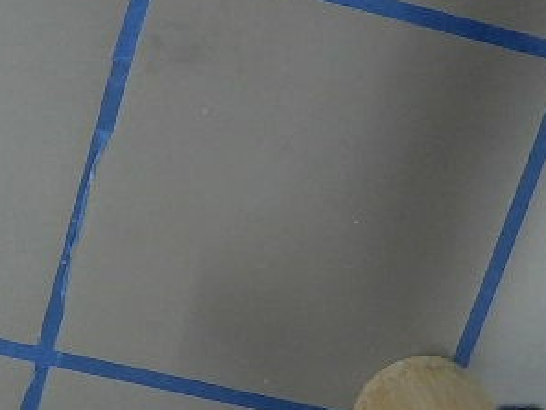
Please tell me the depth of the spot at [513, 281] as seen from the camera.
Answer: 522 millimetres.
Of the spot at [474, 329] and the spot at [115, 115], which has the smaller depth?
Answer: The spot at [115, 115].
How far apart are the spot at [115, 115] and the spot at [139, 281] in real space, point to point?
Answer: 97 millimetres.
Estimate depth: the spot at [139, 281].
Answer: 485 millimetres.
